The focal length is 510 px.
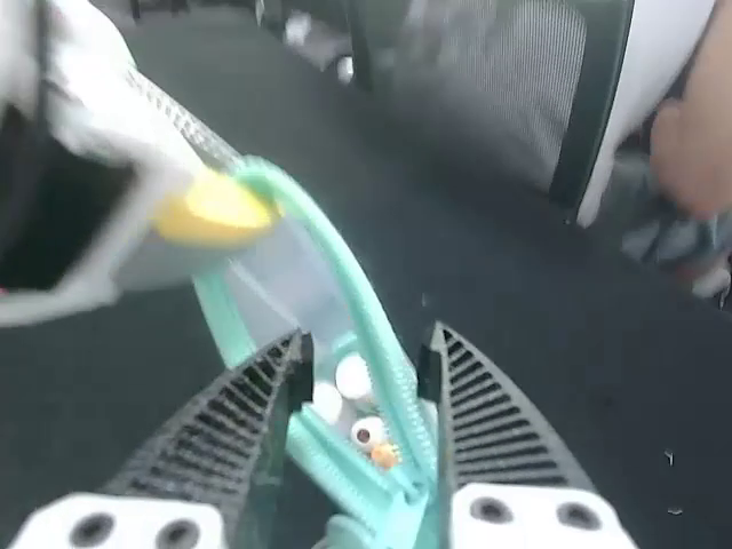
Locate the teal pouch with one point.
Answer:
[344,287]

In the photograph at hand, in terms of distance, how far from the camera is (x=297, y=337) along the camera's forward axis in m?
0.13

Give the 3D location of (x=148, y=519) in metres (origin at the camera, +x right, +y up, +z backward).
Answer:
(-0.032, -0.034, -0.072)

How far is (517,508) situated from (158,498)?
0.177 ft

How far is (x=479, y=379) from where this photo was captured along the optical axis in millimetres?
109

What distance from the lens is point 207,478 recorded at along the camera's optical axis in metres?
0.08

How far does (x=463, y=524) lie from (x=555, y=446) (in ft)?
0.09

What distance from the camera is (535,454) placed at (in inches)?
3.53

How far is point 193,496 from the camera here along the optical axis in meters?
0.08

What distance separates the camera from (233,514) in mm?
78

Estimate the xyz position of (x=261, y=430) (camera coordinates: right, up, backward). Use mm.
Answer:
(-21, -28, -95)

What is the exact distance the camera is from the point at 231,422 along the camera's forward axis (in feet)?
0.31

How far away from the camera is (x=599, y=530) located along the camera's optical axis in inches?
2.93

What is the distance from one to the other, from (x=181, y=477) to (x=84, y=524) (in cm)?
1.5

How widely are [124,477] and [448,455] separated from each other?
0.05 meters
